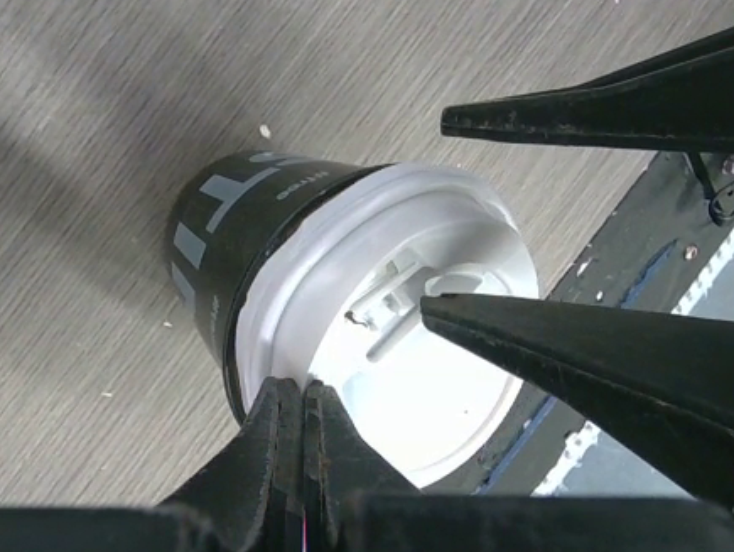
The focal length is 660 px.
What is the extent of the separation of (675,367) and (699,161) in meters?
0.311

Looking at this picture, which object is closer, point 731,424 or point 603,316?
point 731,424

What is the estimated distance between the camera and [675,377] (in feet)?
0.399

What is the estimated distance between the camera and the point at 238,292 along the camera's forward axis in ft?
0.514

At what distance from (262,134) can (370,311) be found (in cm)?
11.5

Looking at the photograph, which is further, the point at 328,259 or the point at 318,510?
the point at 328,259

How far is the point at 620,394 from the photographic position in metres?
0.122

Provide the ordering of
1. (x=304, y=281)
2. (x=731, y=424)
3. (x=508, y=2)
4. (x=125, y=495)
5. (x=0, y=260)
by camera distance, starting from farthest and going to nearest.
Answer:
(x=508, y=2)
(x=125, y=495)
(x=0, y=260)
(x=304, y=281)
(x=731, y=424)

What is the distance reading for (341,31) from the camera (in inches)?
9.77

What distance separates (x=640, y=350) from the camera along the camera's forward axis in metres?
0.133

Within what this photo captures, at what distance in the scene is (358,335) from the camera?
0.153 meters

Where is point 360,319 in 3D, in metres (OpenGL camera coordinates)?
(-0.002, -0.010, -0.152)

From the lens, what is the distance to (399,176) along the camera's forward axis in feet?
0.510

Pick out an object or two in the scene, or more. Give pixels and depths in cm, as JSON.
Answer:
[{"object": "black cup", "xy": [218, 230], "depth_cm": 18.9}]

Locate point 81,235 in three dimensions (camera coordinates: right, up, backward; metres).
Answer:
(-0.096, 0.014, -0.218)

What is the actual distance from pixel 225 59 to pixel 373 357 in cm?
12.6

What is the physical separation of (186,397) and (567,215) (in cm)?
21.6

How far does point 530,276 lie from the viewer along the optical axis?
0.587 feet
